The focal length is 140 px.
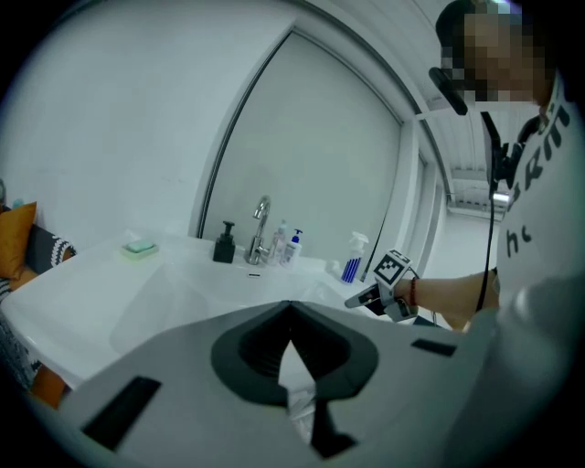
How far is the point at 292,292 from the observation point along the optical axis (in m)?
0.554

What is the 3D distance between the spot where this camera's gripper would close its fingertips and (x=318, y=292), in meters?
0.511

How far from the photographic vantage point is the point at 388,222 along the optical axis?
1291mm

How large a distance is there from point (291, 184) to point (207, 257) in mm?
594

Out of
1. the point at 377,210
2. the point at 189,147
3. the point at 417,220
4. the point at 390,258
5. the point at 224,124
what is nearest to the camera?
the point at 390,258

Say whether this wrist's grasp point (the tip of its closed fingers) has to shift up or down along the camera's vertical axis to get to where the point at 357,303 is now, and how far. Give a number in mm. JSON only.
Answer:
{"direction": "down", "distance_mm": 125}

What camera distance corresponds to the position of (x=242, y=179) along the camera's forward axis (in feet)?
2.192

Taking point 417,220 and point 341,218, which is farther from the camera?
point 417,220

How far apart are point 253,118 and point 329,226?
0.845 meters

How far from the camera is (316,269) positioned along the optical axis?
2.327ft

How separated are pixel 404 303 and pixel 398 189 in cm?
148.1

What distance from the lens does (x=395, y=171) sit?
1258 mm

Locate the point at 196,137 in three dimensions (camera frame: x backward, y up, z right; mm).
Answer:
(-393, 361, -354)

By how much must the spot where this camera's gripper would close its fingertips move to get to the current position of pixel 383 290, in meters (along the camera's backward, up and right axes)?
(-0.153, -0.073, 0.197)

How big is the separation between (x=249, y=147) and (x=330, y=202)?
63.2 centimetres

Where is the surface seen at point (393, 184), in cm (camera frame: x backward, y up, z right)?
(-127.9, 55.2, 112.9)

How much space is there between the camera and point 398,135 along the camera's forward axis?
1.192 meters

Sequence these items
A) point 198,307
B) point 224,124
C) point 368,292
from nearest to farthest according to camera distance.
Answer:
point 368,292 → point 198,307 → point 224,124

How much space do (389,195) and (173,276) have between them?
180.2 centimetres

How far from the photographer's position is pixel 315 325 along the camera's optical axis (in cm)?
7.3

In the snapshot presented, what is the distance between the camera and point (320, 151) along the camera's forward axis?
82.6cm

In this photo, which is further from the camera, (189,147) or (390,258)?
(189,147)

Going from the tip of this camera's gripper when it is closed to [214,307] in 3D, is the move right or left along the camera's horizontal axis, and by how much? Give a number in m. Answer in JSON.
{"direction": "left", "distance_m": 0.265}

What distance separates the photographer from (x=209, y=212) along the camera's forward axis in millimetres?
631

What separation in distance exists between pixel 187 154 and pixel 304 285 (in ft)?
2.310

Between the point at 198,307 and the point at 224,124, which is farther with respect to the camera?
the point at 224,124

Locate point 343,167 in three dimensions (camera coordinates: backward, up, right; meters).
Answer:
(-0.935, 0.494, 0.384)
